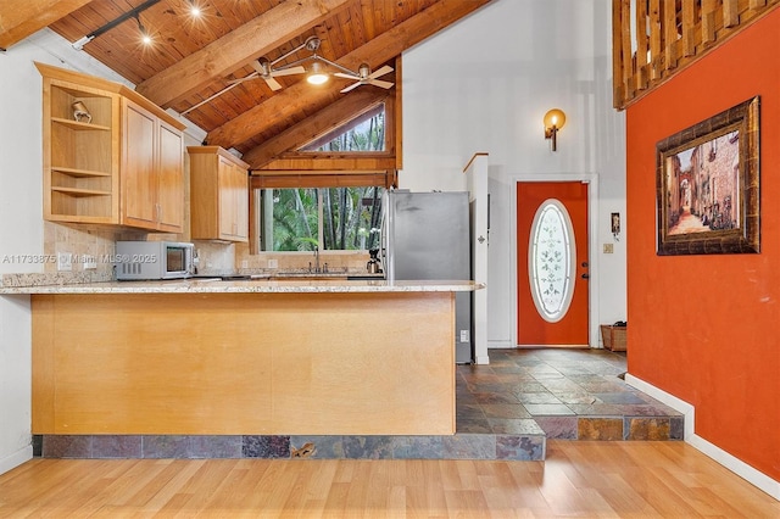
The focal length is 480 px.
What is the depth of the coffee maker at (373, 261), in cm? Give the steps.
Endpoints: (371, 248), (375, 273)
True size ~ 31.1 cm
Size in pixels = sqrt((375 - 371)**2 + (273 - 248)**2) = 25 px
Depth = focal length * true size / size in pixels = 480 * 31.1 / 25 = 597.1 cm
